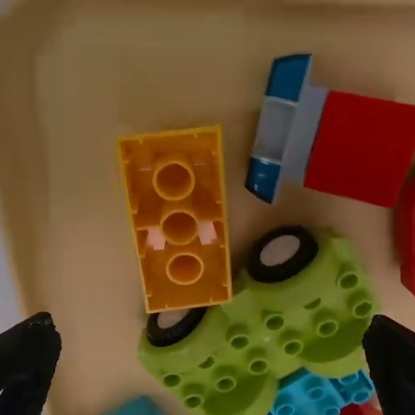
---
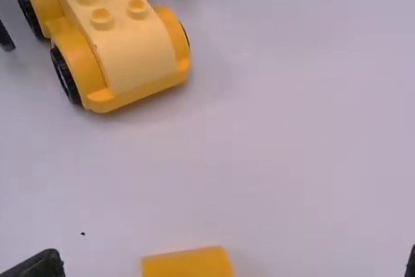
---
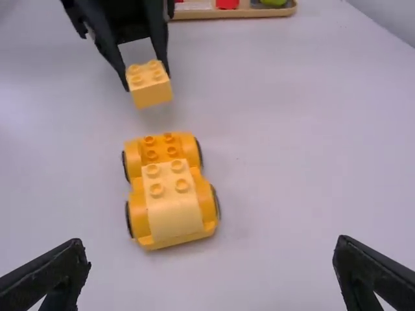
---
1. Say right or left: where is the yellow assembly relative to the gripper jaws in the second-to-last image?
left
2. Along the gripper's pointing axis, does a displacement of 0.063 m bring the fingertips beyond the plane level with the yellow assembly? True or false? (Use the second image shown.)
false
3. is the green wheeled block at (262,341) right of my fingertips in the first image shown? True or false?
true
